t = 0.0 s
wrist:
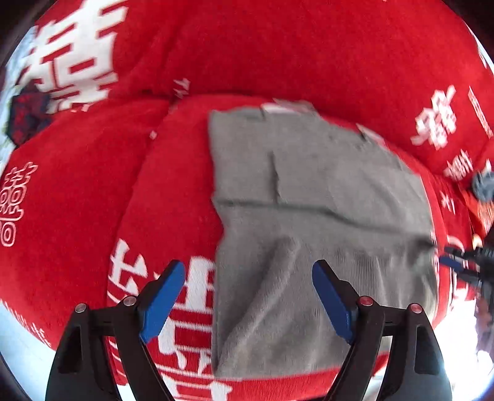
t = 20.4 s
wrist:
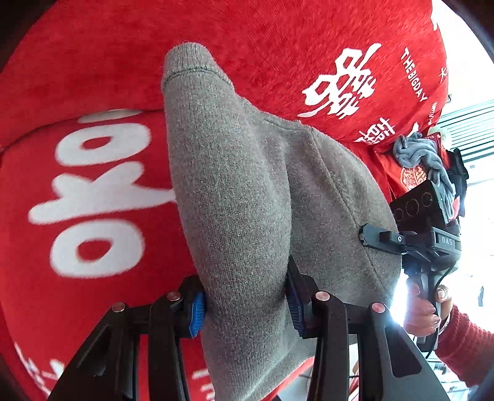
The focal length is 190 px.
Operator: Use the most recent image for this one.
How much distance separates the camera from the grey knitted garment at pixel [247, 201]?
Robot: Roughly 3.7 inches from the viewpoint.
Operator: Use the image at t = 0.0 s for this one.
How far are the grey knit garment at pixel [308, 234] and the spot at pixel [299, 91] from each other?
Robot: Around 10.4 inches.
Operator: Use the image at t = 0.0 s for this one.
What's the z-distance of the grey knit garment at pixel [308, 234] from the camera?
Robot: Somewhere near 7.8 inches.
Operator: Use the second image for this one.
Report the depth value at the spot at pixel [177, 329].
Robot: Roughly 2.5 inches.
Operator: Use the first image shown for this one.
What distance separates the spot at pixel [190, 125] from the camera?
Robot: Looks like 10.7 inches.
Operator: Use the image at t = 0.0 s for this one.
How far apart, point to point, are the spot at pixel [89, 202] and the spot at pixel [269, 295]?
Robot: ~10.3 inches
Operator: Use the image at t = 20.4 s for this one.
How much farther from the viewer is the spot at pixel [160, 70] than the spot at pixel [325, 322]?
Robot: It's 3.5 inches farther away.
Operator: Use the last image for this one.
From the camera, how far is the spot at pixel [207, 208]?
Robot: That's 3.6 inches.
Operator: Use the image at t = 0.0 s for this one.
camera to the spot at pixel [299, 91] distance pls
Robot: Depth: 11.5 inches.
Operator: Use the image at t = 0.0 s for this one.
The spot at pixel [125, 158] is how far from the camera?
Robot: 9.6 inches from the camera.
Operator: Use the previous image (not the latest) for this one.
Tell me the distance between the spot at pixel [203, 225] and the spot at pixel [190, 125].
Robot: The distance is about 6.8 inches.
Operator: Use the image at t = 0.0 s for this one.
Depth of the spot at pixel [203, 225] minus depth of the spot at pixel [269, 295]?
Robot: Roughly 1.2 inches farther from the camera.
